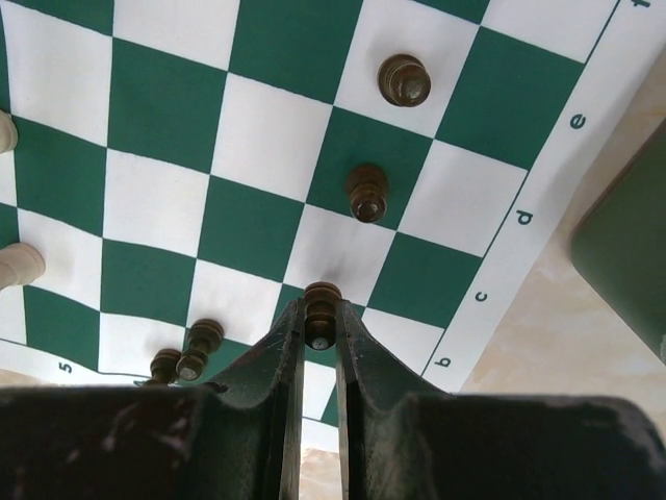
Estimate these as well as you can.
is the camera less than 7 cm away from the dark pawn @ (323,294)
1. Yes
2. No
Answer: 2. No
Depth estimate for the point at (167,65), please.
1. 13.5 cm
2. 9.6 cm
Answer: 1. 13.5 cm
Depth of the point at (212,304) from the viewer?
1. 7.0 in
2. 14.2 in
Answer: 1. 7.0 in
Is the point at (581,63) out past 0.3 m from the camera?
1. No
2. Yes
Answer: 1. No
